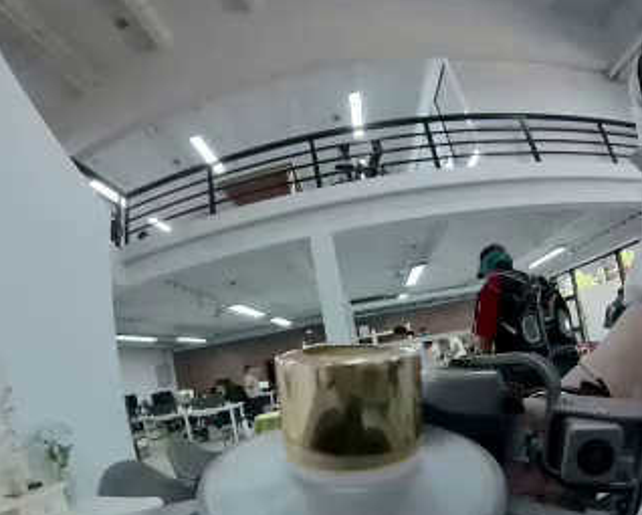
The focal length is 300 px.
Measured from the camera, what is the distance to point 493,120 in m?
3.425

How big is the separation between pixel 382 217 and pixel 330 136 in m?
1.367

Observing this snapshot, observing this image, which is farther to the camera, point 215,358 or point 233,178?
point 215,358

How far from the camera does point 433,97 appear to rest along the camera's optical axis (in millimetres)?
4784

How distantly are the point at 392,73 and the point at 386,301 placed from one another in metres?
3.665

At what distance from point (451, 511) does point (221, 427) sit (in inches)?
272.62

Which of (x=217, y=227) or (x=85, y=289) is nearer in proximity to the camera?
(x=85, y=289)

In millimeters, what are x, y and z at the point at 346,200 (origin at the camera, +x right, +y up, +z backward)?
(246, 568, -3121)

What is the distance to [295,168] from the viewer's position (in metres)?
3.631

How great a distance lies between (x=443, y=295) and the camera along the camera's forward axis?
5220mm

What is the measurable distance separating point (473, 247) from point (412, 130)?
174.7 cm

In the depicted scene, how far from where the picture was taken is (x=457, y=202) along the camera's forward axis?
3.034 meters

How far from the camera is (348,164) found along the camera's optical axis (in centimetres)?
359.8

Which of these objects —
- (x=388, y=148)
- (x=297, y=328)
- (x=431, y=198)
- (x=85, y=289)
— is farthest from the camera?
(x=297, y=328)

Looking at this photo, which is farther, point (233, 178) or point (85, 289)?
point (233, 178)

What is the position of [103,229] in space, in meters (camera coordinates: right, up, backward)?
(-1.106, 0.197, -1.458)

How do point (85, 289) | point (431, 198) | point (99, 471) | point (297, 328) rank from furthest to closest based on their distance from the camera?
1. point (297, 328)
2. point (431, 198)
3. point (85, 289)
4. point (99, 471)

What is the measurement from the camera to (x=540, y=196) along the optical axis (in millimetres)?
2943

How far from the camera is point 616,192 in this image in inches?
110.43

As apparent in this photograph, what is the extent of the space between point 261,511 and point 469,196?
3428mm

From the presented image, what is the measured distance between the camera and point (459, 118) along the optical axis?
348.9 centimetres

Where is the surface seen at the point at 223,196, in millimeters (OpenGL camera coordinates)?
(-1167, 752, -3742)

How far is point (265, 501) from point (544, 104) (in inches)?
193.68
